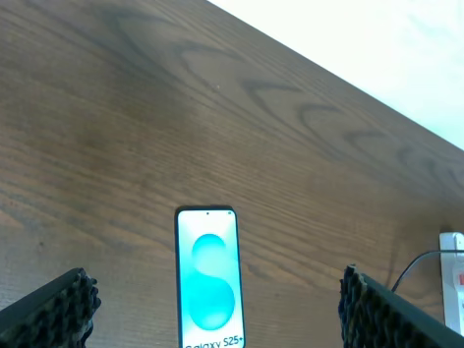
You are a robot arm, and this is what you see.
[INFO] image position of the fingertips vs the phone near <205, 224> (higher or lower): lower
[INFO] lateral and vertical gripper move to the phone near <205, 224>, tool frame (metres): left 0.017 and down 0.133
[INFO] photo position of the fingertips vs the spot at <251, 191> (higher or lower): lower
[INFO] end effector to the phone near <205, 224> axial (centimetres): 22.8
